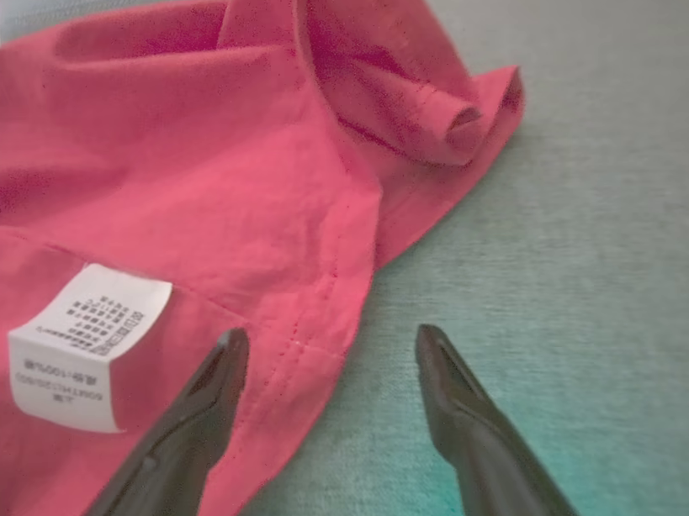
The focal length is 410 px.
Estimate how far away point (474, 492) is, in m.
0.07
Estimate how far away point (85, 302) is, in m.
0.11
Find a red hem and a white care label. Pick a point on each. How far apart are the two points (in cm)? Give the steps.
Red hem: pixel (309, 355), depth ≈ 11.4 cm
White care label: pixel (86, 344), depth ≈ 10.0 cm
Offset in the image plane ≈ 5.4 cm
Depth offset = 11.4 − 10.0 = 1.4 cm
Distance = √(offset in the image plane² + depth offset²) = √(5.4² + 1.4²) = 5.6 cm
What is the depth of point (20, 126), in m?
0.15
